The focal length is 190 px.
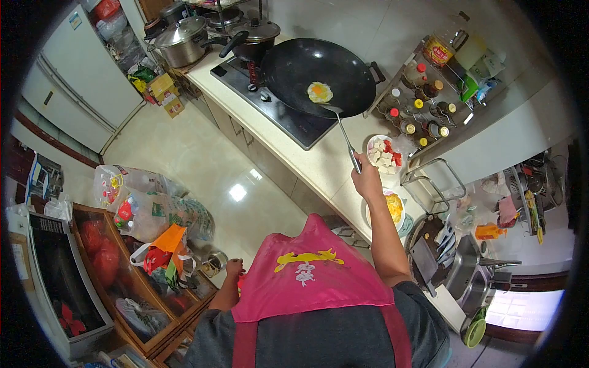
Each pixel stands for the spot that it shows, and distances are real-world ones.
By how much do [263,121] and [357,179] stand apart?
487 millimetres

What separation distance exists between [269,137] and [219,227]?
999 mm

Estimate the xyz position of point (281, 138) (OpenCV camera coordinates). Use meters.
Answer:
(-0.052, -0.199, 0.753)

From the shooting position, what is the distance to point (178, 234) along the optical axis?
87.9 centimetres

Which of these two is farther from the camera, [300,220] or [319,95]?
[300,220]

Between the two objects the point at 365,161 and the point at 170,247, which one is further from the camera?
the point at 170,247

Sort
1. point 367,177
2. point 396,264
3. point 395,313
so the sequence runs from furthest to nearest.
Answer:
point 367,177
point 396,264
point 395,313

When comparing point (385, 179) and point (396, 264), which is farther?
point (385, 179)

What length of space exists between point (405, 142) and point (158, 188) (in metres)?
1.566

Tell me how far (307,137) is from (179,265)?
876mm

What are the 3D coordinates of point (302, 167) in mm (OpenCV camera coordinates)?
(30, -78, 737)

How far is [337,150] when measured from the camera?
0.763 metres

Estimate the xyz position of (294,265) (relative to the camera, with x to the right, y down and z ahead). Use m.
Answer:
(-0.001, 0.160, 0.363)

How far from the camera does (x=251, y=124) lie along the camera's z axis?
0.761m

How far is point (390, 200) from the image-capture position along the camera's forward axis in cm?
71.0

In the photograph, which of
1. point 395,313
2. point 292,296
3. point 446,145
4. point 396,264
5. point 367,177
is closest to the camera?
point 395,313

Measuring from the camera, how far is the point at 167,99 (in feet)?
4.514

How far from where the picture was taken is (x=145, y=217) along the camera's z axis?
733 millimetres

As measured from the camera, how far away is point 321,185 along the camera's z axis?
726 mm

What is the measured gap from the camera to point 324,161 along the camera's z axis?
0.748 metres

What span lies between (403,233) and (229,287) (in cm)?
71.0

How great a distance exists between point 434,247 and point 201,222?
57.17 inches

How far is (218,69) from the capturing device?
0.833m
